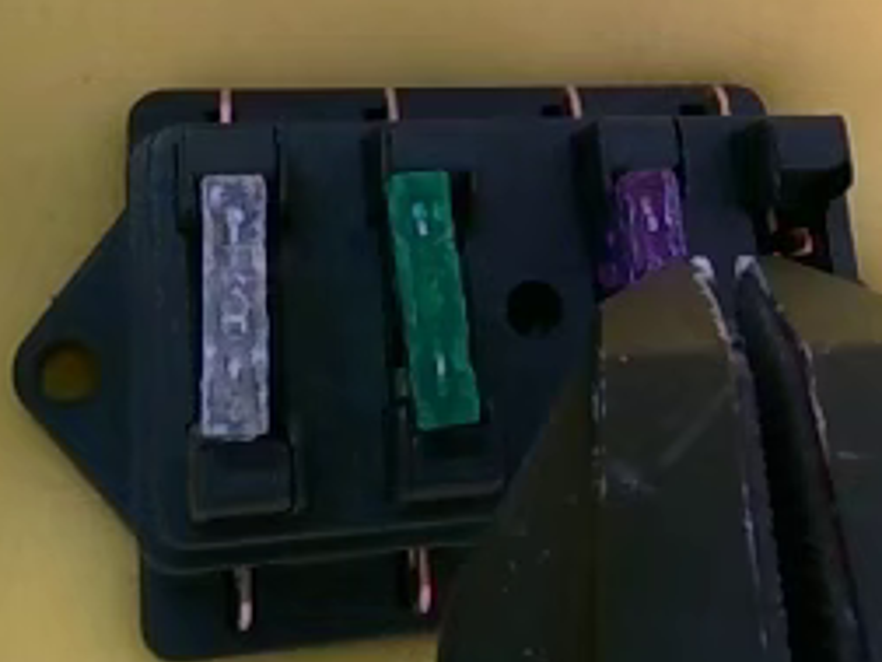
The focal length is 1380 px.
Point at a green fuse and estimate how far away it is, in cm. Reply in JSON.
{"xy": [432, 285], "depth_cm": 11.9}
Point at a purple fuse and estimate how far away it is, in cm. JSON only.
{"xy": [649, 201], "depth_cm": 12.6}
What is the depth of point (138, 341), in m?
0.115
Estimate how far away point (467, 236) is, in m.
0.124
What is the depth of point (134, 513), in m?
0.113
